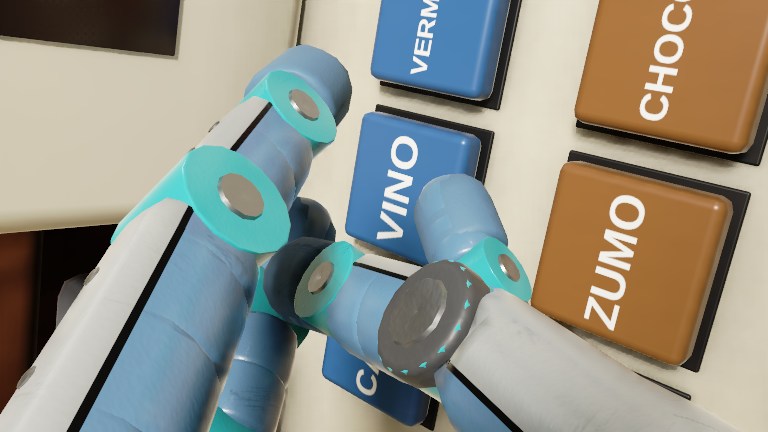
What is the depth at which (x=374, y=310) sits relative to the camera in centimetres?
8.9

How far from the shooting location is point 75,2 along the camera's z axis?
18.4cm

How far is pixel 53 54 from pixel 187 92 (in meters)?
0.043

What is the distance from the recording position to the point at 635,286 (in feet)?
0.559

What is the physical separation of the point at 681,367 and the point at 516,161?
0.070 metres

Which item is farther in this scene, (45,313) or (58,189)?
(45,313)

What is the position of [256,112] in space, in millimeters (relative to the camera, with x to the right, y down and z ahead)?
(-17, -14, 93)

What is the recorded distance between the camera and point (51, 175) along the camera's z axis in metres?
0.193

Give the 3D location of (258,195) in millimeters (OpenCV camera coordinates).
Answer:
(-14, -2, 80)

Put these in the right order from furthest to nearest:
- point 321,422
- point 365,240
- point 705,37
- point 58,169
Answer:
point 321,422 > point 365,240 > point 58,169 > point 705,37

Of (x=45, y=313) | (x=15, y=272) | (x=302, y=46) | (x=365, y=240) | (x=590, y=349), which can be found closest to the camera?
(x=590, y=349)

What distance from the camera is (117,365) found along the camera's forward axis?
5.5cm

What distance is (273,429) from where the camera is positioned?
0.380ft

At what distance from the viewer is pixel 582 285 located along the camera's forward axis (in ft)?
0.587

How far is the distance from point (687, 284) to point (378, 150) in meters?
0.099

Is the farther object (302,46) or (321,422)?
(321,422)

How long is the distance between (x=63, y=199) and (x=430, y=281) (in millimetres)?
151

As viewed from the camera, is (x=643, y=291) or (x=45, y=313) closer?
(x=643, y=291)

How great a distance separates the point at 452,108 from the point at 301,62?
10.9cm

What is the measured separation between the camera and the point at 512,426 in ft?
0.200

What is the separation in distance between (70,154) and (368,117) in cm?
8.8

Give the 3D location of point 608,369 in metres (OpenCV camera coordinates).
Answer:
(0.020, 0.013, 0.061)

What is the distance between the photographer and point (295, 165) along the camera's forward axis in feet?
0.303
